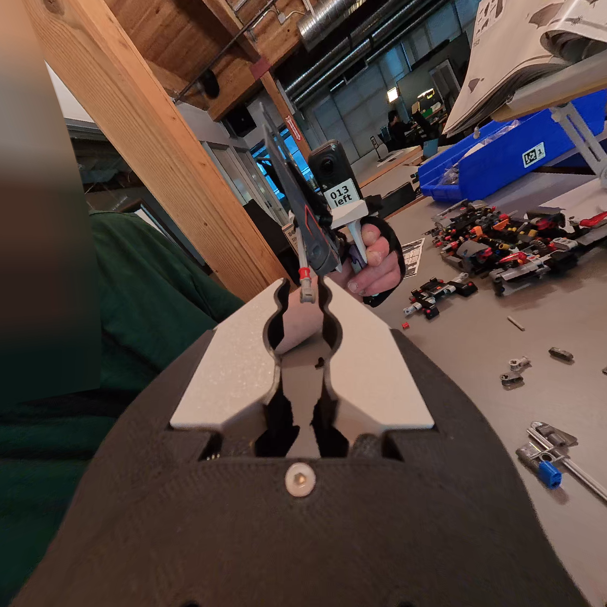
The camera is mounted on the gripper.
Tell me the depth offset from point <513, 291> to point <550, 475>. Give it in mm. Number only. -152
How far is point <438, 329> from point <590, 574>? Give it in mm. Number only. 222
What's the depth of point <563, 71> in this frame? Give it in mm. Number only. 269
